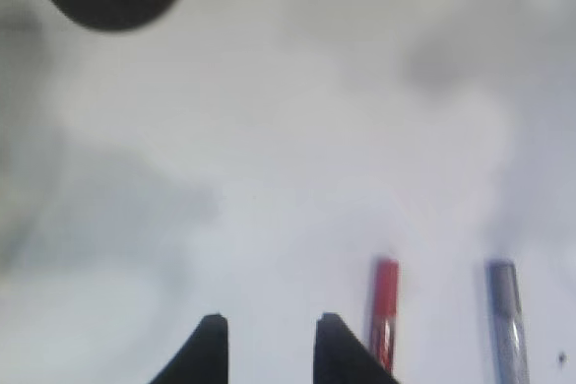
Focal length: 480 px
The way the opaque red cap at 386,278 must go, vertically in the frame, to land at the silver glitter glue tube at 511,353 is down.
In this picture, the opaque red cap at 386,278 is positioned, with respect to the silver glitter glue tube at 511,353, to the left.
